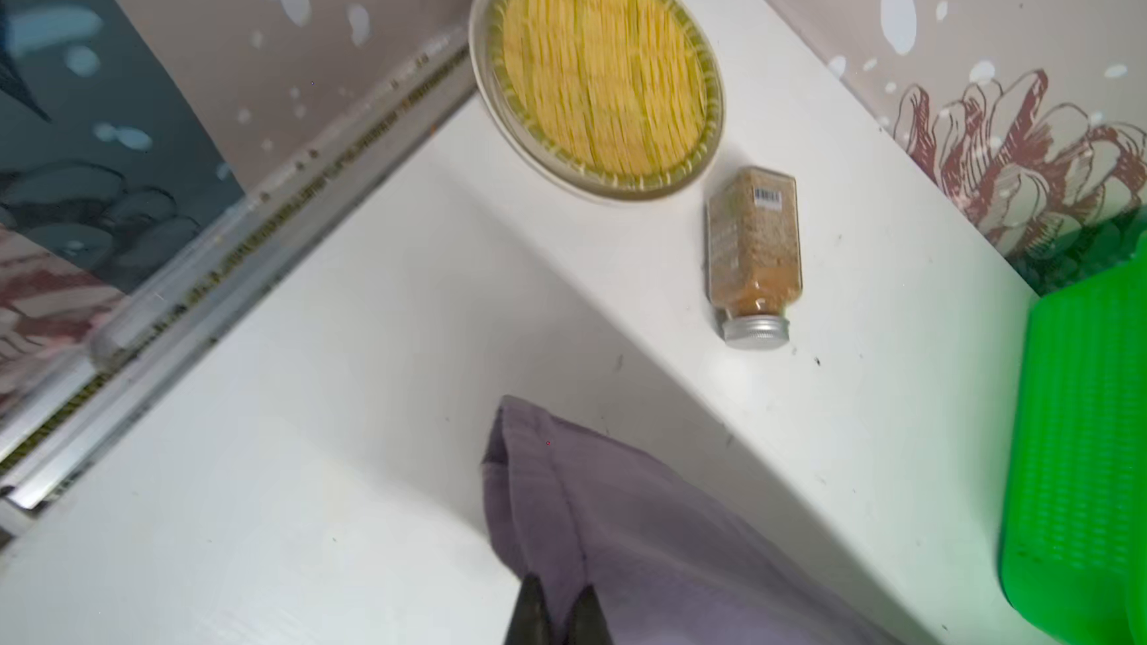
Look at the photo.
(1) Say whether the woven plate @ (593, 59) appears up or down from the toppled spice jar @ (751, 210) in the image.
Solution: Up
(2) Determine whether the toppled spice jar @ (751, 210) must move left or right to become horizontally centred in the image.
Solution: Left
